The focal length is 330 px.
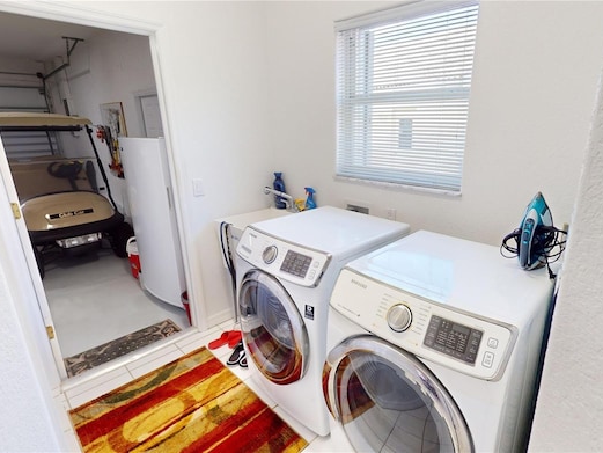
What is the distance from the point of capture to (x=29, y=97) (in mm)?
5828

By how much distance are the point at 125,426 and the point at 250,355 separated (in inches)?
29.3

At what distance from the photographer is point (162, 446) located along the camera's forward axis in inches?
67.2

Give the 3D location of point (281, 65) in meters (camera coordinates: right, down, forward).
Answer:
(-0.14, -1.21, 2.52)

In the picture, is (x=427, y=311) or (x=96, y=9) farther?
(x=96, y=9)

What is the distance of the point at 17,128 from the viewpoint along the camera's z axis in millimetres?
3664

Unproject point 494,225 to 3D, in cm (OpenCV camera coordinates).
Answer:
(99, -1, 166)

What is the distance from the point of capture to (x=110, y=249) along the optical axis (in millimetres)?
4537

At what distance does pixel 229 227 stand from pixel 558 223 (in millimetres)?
1913

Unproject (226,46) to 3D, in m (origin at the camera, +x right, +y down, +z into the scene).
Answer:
(-0.53, -1.26, 2.37)

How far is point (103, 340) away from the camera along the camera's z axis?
2620 millimetres

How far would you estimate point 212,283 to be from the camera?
2624 mm

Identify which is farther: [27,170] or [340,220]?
[27,170]

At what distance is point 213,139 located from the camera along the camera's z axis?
2.42 m

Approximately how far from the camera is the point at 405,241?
1.56 metres

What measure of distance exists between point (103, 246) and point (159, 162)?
114 inches

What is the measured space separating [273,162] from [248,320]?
1406mm

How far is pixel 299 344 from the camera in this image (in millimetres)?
1494

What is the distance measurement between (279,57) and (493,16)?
150 centimetres

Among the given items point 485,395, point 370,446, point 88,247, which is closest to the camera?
point 485,395

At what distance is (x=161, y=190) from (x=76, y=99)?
393 cm

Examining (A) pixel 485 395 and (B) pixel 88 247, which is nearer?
(A) pixel 485 395

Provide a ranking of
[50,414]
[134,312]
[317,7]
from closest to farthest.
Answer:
[50,414] < [317,7] < [134,312]
